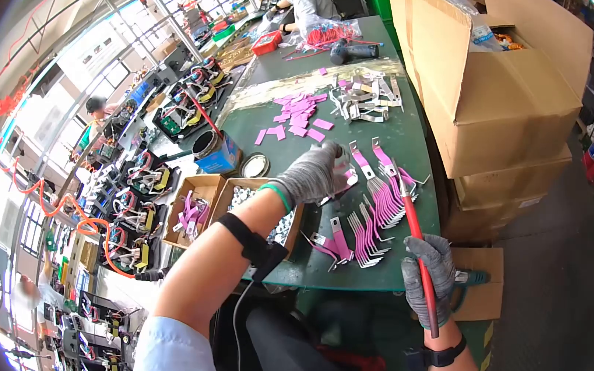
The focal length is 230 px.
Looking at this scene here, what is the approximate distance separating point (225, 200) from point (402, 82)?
0.599 meters

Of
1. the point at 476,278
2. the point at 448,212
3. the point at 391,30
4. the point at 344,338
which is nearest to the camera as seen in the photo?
the point at 448,212

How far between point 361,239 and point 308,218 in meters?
0.126

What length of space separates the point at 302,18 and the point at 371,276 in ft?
4.778

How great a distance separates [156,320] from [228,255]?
125 mm

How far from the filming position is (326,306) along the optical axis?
40.27 inches

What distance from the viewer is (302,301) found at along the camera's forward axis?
3.459 feet

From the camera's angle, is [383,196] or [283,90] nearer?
[383,196]

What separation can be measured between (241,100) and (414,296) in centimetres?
86.5

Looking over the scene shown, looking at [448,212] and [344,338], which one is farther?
[344,338]

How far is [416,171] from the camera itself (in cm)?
42.4

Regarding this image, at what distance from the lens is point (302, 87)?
2.404 feet

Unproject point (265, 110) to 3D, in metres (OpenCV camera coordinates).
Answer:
(-0.111, -0.256, 0.743)

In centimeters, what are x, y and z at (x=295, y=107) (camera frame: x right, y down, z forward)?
(-0.8, -24.3, 67.4)

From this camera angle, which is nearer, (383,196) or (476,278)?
(383,196)

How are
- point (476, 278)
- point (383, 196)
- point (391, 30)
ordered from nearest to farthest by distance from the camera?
1. point (383, 196)
2. point (476, 278)
3. point (391, 30)

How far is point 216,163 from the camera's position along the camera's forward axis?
0.599 meters

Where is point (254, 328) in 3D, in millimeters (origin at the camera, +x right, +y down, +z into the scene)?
(-135, 428, 571)

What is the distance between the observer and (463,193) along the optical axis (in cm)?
43.9

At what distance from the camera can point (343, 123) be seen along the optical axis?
57.0 centimetres

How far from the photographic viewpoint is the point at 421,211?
37.9 centimetres

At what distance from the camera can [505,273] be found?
0.766 metres

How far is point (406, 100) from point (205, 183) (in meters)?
0.630
